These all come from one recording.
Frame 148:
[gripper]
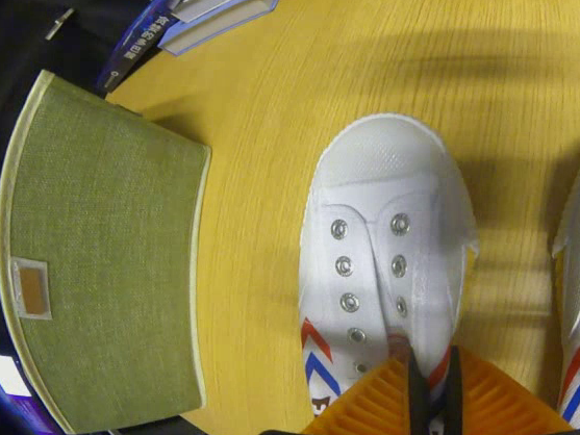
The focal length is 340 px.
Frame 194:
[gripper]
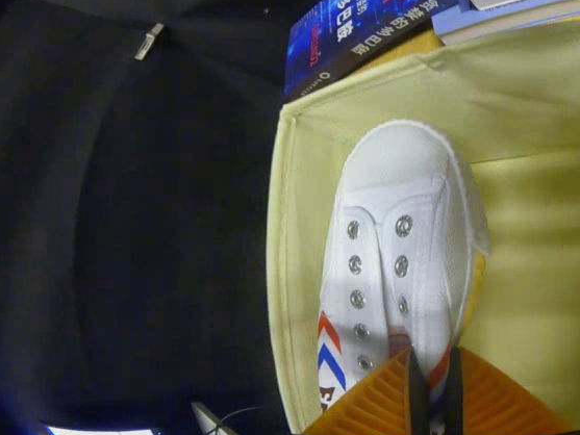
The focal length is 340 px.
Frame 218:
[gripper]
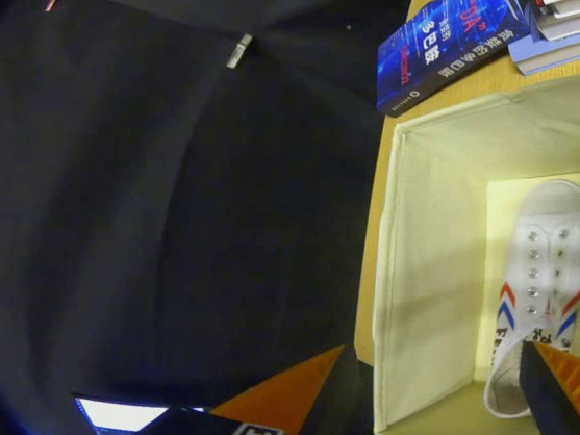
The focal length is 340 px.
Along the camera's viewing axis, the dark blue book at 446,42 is 36 centimetres out.
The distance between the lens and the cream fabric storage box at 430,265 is 26 centimetres.
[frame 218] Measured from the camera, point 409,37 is 45 centimetres away.
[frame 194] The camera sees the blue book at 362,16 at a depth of 33 centimetres.
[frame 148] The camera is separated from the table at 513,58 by 15 centimetres.
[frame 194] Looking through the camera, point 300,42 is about 46 centimetres away.
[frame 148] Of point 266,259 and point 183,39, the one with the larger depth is point 183,39.
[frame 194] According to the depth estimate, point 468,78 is 14 centimetres from the camera.
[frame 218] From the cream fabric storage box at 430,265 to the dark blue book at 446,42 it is 34 centimetres.
